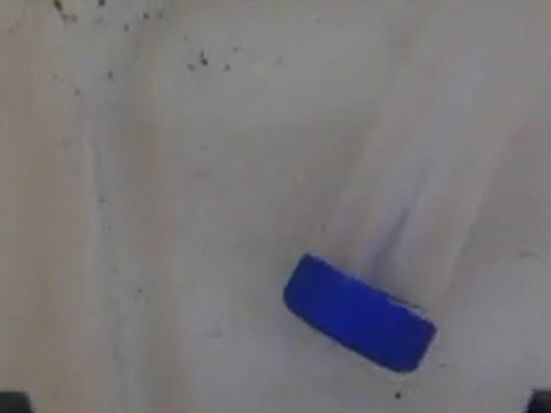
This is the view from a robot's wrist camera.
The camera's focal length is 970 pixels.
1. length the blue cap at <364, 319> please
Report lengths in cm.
3.3 centimeters.
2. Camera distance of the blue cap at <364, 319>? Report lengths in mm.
201 millimeters.
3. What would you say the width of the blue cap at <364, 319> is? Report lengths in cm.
1.3 centimeters.
